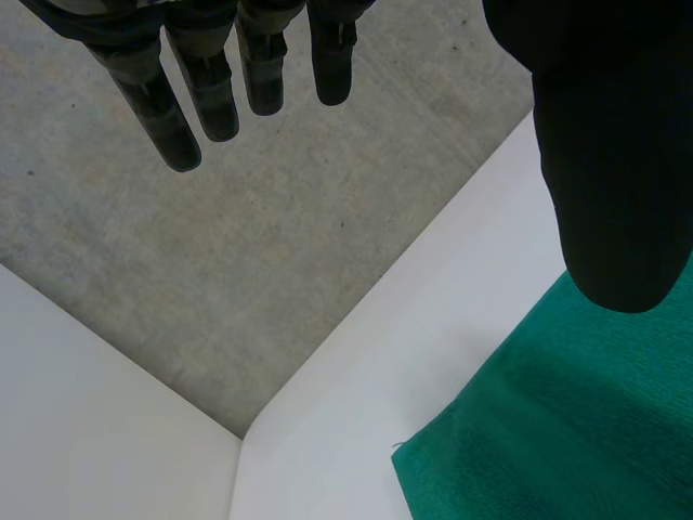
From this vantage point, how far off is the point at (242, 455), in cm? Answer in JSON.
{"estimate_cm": 60.1}
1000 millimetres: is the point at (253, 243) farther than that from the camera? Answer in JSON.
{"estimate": false}
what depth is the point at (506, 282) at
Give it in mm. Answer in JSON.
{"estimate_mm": 386}
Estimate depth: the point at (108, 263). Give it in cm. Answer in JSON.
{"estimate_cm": 61.1}
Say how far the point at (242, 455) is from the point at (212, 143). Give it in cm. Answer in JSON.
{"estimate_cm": 44.6}
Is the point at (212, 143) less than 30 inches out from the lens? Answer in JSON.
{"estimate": true}
